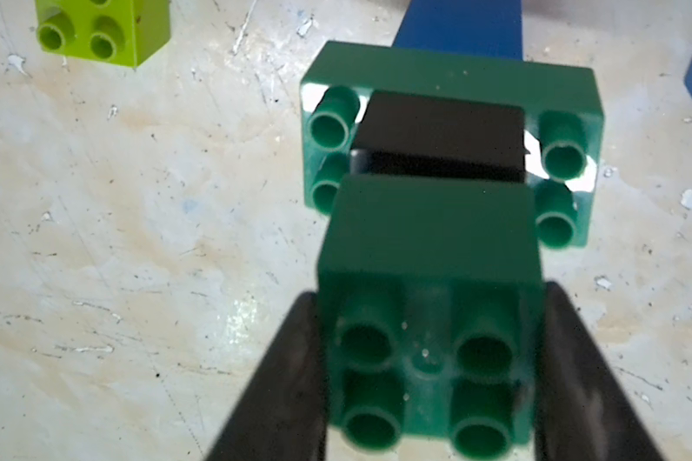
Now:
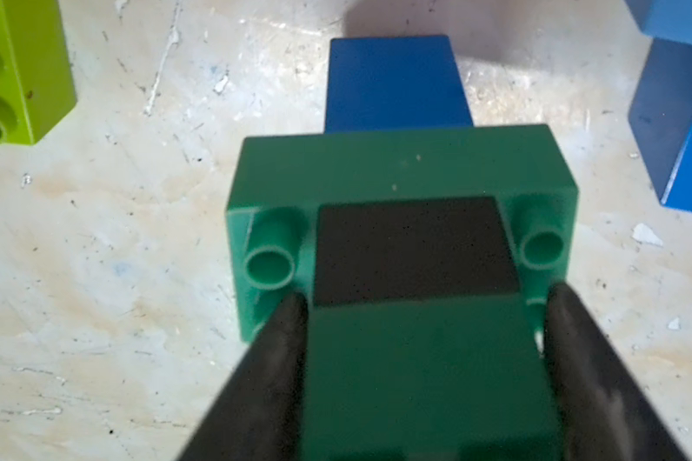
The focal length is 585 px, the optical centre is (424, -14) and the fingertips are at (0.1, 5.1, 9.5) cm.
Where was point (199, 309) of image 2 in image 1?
[257, 252]
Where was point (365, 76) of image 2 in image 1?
[437, 17]
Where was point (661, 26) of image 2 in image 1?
out of view
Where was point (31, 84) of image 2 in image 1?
[141, 10]
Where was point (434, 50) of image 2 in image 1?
[504, 6]
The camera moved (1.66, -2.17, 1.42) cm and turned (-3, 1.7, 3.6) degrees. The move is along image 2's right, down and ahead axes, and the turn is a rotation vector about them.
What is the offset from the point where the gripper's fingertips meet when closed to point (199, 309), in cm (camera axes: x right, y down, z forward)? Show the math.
Match in image 1: (257, 252)
Lens distortion: small
Without the rotation = (257, 252) rotated by (3, -1.7, -3.6) degrees = (258, 228)
Shift in y = 228 - 309 = -81 px
Pixels from centre = 228 - (-14) = 242 px
Depth = (focal length · move down - pixels from centre · move ahead) / shift = (585 · (-2.17) - 242 · 1.42) / (-81) = (-1269.45 - 343.64) / (-81) = -1613.09 / (-81) = 19.9 cm
Right of the camera ≈ -7.7 cm
Down from the camera ≈ 10.2 cm
From the fingertips = (right, down, depth) - fingertips = (-7.7, 10.2, 19.9) - (0.1, 5.1, 9.5) = (-7.8, 5.1, 10.4) cm
Between the fingers? no
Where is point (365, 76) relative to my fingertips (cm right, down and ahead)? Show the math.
Match in image 1: (437, 17)
Lens distortion: small
Without the rotation = (437, 17) rotated by (3, -1.7, -3.6) degrees = (421, -14)
Shift in y = -14 - 76 = -90 px
Pixels from centre = -14 - (-14) = 0 px
Depth = (focal length · move down - pixels from centre · move ahead) / shift = (585 · (-2.17) - 0 · 1.42) / (-90) = (-1269.45 - 0) / (-90) = -1269.45 / (-90) = 14.1 cm
Right of the camera ≈ -1.4 cm
Down from the camera ≈ 2.0 cm
From the fingertips = (right, down, depth) - fingertips = (-1.4, 2.0, 14.1) - (0.1, 5.1, 9.5) = (-1.5, -3.1, 4.6) cm
Between the fingers? no
